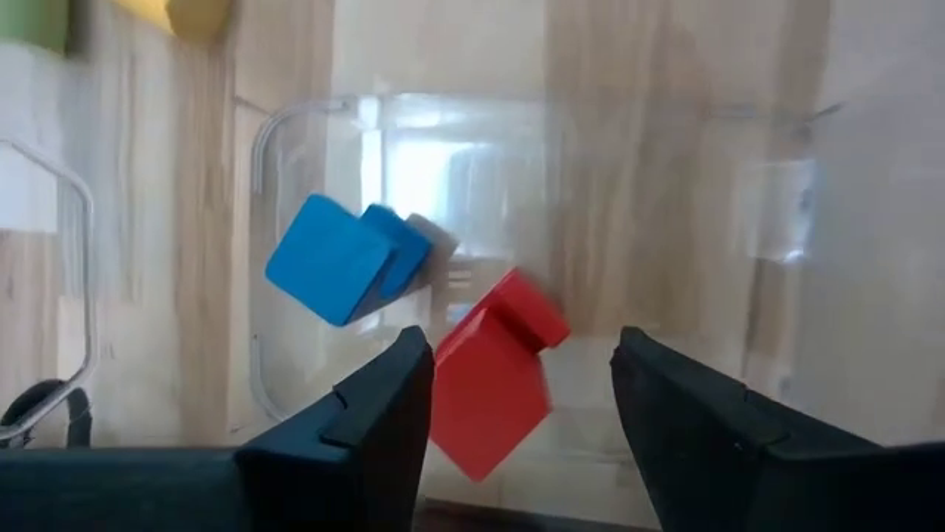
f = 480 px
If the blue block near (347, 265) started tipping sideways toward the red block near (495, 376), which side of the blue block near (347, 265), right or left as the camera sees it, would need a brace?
right

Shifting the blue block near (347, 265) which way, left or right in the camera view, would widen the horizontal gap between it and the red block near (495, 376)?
left

